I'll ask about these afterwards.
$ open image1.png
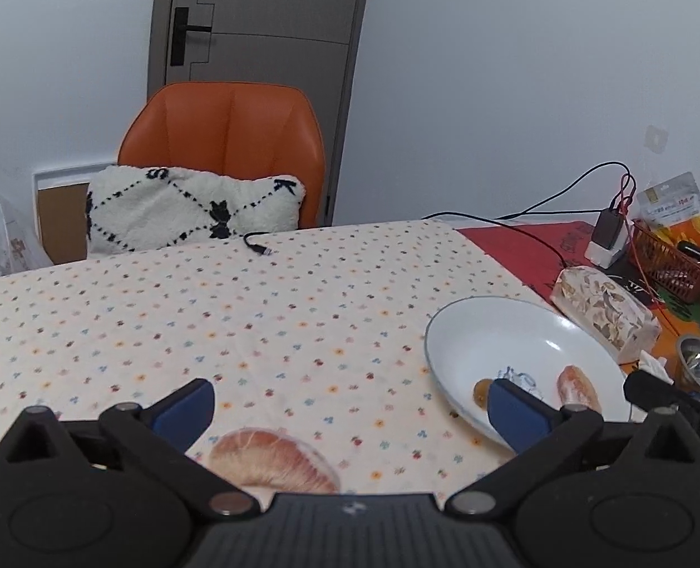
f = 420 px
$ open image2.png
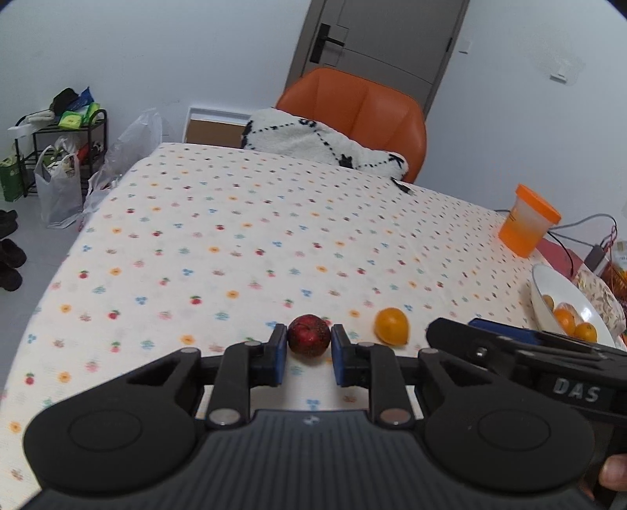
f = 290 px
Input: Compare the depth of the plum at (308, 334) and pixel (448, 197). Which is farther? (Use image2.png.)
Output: Pixel (448, 197).
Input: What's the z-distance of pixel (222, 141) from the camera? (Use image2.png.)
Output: 140.7 centimeters.
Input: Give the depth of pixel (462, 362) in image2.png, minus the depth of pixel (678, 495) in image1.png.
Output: 3.8 centimeters.
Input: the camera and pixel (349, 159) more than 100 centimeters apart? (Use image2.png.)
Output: No.
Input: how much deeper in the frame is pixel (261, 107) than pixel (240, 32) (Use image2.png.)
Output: 30.7 centimeters.
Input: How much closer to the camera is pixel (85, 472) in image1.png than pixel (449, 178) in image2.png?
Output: 134.2 centimeters.
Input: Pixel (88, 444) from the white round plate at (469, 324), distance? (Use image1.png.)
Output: 36.8 centimeters.
